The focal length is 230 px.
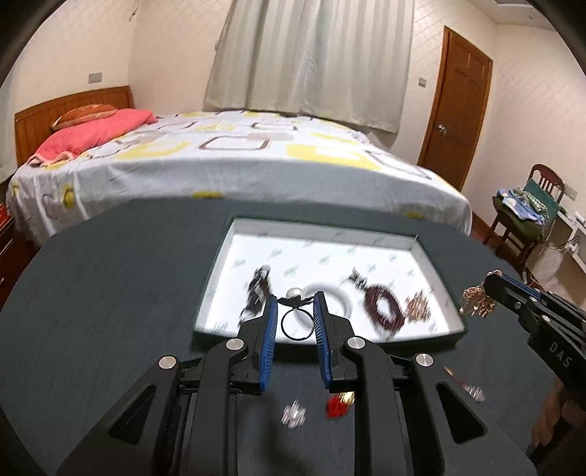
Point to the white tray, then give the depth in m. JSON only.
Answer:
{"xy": [418, 252], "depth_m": 0.360}

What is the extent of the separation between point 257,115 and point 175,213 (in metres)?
1.294

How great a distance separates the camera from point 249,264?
31.1cm

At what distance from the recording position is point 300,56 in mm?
1266

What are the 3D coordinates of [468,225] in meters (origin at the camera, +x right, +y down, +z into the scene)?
(0.616, -0.072, 0.623)

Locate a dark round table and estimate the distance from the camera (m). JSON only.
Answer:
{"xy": [110, 293], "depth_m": 0.225}

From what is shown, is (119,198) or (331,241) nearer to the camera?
(331,241)

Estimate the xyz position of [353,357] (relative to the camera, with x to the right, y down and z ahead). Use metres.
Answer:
(0.021, 0.041, 0.072)

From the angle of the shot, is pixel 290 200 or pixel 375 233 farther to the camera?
pixel 290 200

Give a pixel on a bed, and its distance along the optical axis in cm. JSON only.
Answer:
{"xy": [238, 157], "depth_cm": 50.7}

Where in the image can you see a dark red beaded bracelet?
[385,306]

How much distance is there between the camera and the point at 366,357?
0.068 m

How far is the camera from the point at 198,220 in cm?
40.7

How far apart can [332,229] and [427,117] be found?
2.158 meters

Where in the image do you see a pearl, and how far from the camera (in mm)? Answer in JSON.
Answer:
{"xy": [295, 319], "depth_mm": 247}

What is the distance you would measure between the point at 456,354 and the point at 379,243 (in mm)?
232

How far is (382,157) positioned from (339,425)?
0.820 metres

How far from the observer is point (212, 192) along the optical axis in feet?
1.683

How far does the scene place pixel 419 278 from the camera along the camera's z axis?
330 mm

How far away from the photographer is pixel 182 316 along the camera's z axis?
22.8 cm

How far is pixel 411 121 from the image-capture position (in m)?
1.683

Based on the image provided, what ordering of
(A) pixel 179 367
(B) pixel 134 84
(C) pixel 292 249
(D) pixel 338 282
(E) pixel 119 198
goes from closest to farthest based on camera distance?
(A) pixel 179 367, (D) pixel 338 282, (C) pixel 292 249, (E) pixel 119 198, (B) pixel 134 84
